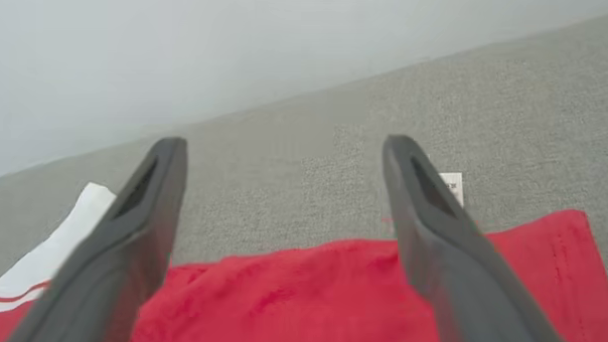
Camera distance of the spot at pixel (293, 199)? -> approx. 33.4 cm
How far does the spot at pixel (247, 325) lie from the point of view of this shot? -> approx. 26.7 cm
What's the distance from my viewpoint to the spot at pixel (482, 32)? -> approx. 53.6 cm
Distance of the spot at pixel (171, 76) from the lens? -> approx. 65.5 cm
Between the spot at pixel (428, 38) and the spot at pixel (91, 97), which is nearer the lens? -> the spot at pixel (428, 38)
Camera distance of the spot at pixel (189, 308)? -> approx. 28.9 cm
Distance between the spot at pixel (91, 97) and the spot at pixel (189, 308) please -> approx. 51.4 cm
